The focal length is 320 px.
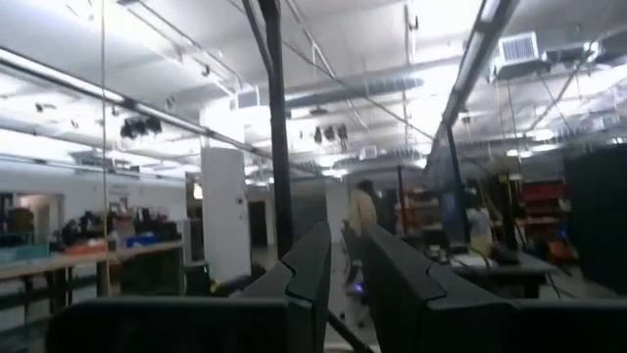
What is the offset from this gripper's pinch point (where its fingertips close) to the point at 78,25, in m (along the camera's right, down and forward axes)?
(-1.948, -1.274, 2.482)

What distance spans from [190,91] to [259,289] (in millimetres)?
4109

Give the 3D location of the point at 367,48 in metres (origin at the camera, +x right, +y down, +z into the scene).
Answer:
(0.554, -1.339, 3.271)

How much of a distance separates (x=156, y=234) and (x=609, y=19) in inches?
203.08

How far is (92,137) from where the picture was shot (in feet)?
12.827

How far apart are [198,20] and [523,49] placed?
10.440 feet

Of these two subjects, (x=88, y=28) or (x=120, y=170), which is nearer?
(x=88, y=28)

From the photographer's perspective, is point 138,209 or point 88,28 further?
point 138,209

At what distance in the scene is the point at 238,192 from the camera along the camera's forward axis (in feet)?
13.327

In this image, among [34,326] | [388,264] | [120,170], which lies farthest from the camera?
[120,170]

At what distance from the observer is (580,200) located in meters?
4.094

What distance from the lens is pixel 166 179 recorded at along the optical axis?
4.330m

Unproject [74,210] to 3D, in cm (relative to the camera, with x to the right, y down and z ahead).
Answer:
(-281.9, 37.4, 371.1)

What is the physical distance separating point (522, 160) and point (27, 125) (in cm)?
613.7

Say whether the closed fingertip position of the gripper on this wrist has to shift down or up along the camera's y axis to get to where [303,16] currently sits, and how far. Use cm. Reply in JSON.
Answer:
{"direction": "up", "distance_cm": 146.0}

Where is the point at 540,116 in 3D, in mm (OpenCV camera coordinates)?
(3062, -843, 4264)

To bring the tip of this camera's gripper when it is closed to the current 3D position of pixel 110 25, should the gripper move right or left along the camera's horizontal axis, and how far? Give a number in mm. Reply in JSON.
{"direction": "left", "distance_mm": 1722}

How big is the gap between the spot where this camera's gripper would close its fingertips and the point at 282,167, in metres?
0.768

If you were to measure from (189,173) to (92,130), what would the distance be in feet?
4.090

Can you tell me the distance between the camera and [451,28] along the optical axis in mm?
2998

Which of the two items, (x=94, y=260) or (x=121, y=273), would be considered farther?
(x=121, y=273)

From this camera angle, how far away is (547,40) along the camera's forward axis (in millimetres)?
3208

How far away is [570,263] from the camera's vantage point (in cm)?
434.0

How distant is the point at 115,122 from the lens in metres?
4.062

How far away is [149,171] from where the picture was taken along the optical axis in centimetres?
427.9

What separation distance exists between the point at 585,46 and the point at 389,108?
6.971 feet

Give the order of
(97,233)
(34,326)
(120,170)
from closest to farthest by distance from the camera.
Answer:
(34,326) < (97,233) < (120,170)
